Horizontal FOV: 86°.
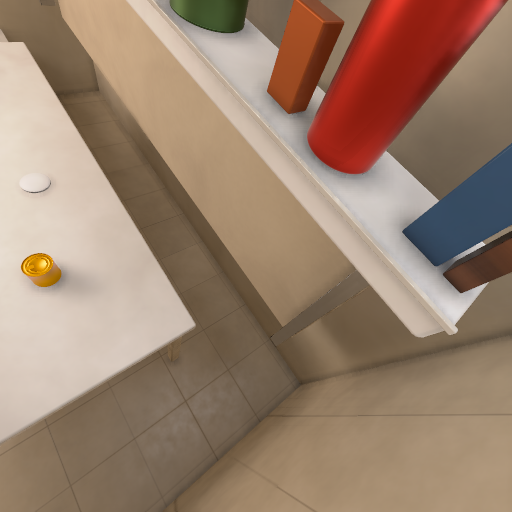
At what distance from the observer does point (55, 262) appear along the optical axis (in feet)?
3.411

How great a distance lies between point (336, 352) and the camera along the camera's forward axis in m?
1.328

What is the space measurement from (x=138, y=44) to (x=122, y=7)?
0.466ft

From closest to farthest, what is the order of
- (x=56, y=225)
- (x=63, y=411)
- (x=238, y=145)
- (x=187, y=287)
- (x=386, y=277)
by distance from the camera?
(x=386, y=277) → (x=238, y=145) → (x=56, y=225) → (x=63, y=411) → (x=187, y=287)

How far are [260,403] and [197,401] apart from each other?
15.10 inches

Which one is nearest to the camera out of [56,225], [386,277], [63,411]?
[386,277]

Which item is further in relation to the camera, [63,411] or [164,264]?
[164,264]

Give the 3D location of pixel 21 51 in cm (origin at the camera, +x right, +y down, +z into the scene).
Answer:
(-134.8, -117.6, 156.3)

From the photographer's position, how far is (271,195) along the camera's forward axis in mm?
822

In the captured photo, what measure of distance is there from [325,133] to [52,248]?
44.97 inches

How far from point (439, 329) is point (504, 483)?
27.3 cm

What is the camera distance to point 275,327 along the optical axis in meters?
1.745

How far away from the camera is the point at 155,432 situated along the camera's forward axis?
1467 mm

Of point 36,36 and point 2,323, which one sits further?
point 36,36

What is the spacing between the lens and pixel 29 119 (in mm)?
1340

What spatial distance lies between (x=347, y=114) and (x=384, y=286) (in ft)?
0.703

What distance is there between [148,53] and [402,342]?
1.456 meters

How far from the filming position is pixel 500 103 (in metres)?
0.361

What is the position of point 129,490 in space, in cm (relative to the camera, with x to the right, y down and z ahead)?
(-61.8, 114.6, 132.8)

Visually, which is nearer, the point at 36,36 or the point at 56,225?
the point at 56,225

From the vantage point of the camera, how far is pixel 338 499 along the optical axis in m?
0.569

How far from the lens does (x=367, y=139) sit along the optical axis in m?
0.331

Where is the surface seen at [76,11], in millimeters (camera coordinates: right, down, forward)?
(-998, -1360, 1513)
